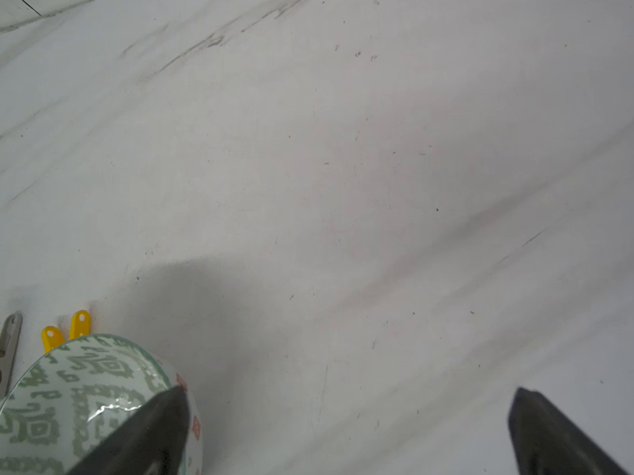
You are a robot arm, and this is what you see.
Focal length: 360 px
Checking: how far is the spot at pixel (631, 289) from my camera right now? I need it in millimeters.
Answer:
Estimated at 181mm.
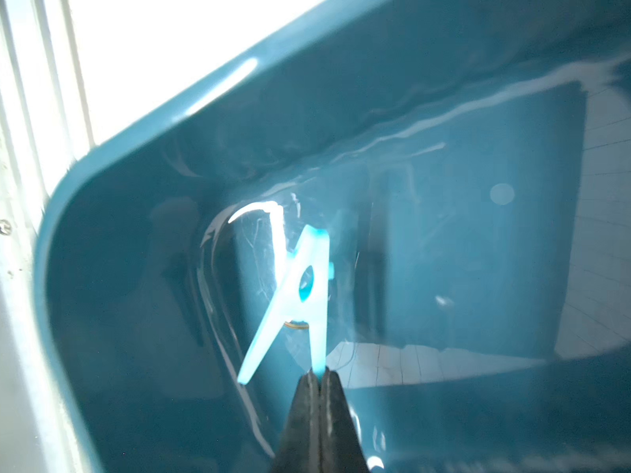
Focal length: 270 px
Checking: how far is the spot at pixel (64, 435) from my camera right now? I need it in millimeters.
Answer:
Estimated at 198mm.
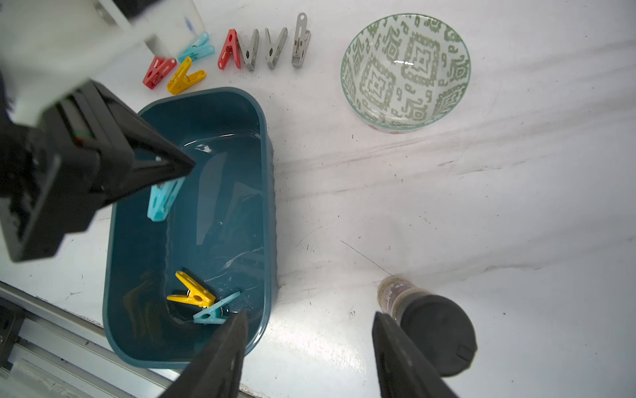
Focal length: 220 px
Checking: how far is the spot at pixel (208, 125) from my camera right now? I need it in millimeters.
Answer:
Estimated at 278mm.
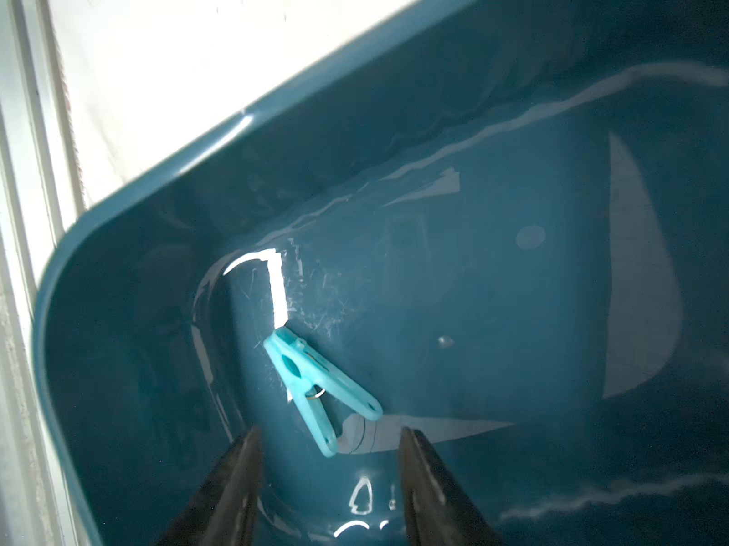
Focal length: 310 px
Checking: how far is the spot at pixel (642, 303) from my camera right now? I need it in millimeters.
Answer:
Estimated at 120mm.
